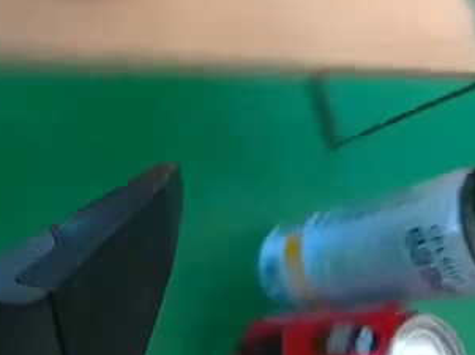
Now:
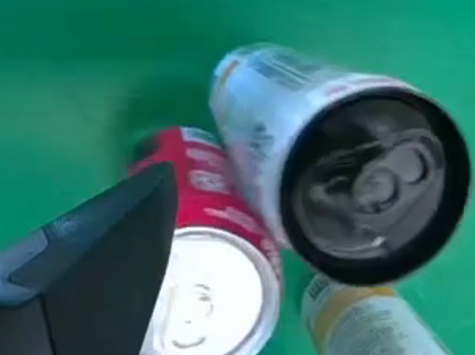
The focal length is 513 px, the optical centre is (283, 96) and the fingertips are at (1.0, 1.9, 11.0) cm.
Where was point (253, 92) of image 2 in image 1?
[365, 229]
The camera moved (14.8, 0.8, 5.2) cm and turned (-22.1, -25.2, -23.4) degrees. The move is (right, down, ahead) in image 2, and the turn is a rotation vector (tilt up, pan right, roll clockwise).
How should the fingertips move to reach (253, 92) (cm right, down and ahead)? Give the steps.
In image 1: (365, 229)
Lens distortion: small
With the camera's turn undone = (365, 229) rotated by (22.1, 25.2, 23.4) degrees = (589, 110)
Parallax in x = 589 - 253 = 336 px
Pixels from centre = 589 - 283 = 306 px
Depth = (focal length * move right - pixels from centre * move ahead) / parallax = (513 * 14.8 - 306 * 5.2) / 336 = (7592.4 - 1591.2) / 336 = 6001.2 / 336 = 17.9 cm
Right of the camera = (x - centre x) * depth / focal length = (253 - 283) * 17.9 / 513 = -1.0 cm
Down from the camera = (y - centre y) * depth / focal length = (92 - 96) * 17.9 / 513 = -0.1 cm
From the fingertips = (right, down, depth) - fingertips = (-1.0, -0.1, 17.9) - (1.0, 1.9, 11.0) = (-2.0, -2.0, 6.9) cm
If I closed now, would that point be between the fingertips? no
